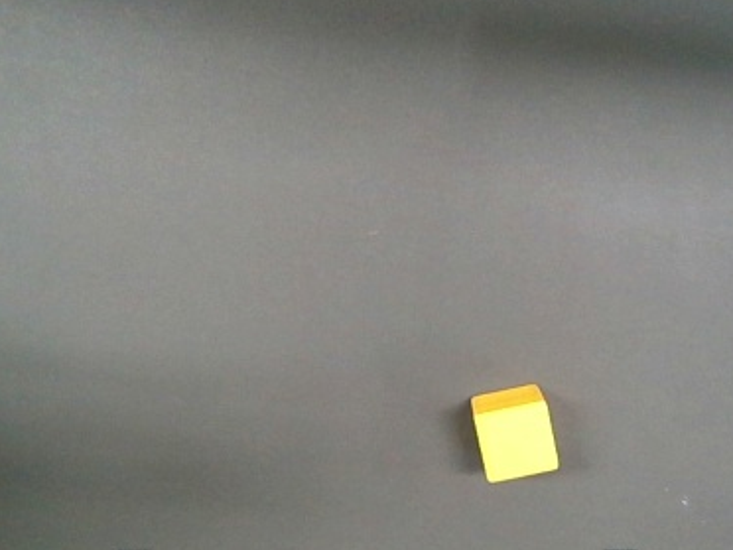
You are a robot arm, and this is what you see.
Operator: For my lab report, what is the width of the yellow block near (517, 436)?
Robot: Looks like 5.3 centimetres.
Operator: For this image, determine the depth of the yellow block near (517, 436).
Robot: The camera is 51.8 centimetres from the yellow block near (517, 436).
